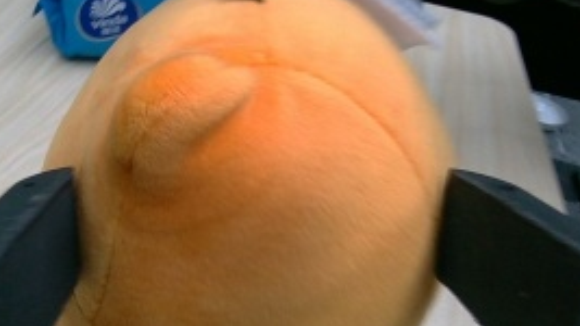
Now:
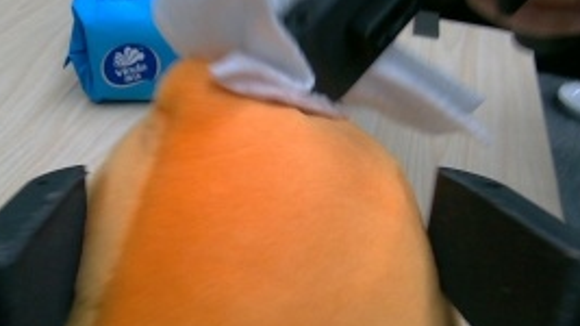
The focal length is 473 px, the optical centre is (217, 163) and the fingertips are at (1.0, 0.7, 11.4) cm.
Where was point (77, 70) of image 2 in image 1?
[48, 19]
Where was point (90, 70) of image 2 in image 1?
[63, 20]
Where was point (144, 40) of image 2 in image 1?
out of view
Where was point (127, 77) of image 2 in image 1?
[104, 29]
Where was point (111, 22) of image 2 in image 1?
out of view
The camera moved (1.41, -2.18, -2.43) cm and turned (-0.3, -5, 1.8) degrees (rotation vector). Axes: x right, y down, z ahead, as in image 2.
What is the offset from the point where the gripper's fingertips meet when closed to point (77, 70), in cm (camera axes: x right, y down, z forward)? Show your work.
In image 1: (48, 19)
Lens distortion: small
Without the rotation = (48, 19) rotated by (0.3, 5, -1.8) degrees = (89, 25)
Shift in y = 25 − 70 = -45 px
Pixels from centre = 25 − 163 = -138 px
Depth = (focal length × move down − pixels from centre × move ahead) / shift = (473 × (-2.18) − (-138) × (-2.43)) / (-45) = (-1031.14 − 335.34) / (-45) = -1366.48 / (-45) = 30.4 cm
Right of the camera = (x − centre x) × depth / focal length = (77 − 217) × 30.4 / 473 = -9.0 cm
Down from the camera = (y − centre y) × depth / focal length = (70 − 163) × 30.4 / 473 = -6.0 cm
From the fingertips = (right, down, depth) − fingertips = (-9.0, -6.0, 30.4) − (1.0, 0.7, 11.4) = (-10.0, -6.7, 19.0) cm
Is that point where the fingertips would close? no
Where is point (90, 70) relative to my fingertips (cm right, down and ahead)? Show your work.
In image 1: (63, 20)
Lens distortion: small
Without the rotation = (63, 20) rotated by (0.3, 5, -1.8) degrees = (103, 25)
Shift in y = 25 − 70 = -45 px
Pixels from centre = 25 − 163 = -138 px
Depth = (focal length × move down − pixels from centre × move ahead) / shift = (473 × (-2.18) − (-138) × (-2.43)) / (-45) = (-1031.14 − 335.34) / (-45) = -1366.48 / (-45) = 30.4 cm
Right of the camera = (x − centre x) × depth / focal length = (90 − 217) × 30.4 / 473 = -8.2 cm
Down from the camera = (y − centre y) × depth / focal length = (70 − 163) × 30.4 / 473 = -6.0 cm
From the fingertips = (right, down, depth) − fingertips = (-8.2, -6.0, 30.4) − (1.0, 0.7, 11.4) = (-9.2, -6.7, 19.0) cm
Is that point where the fingertips would close? no
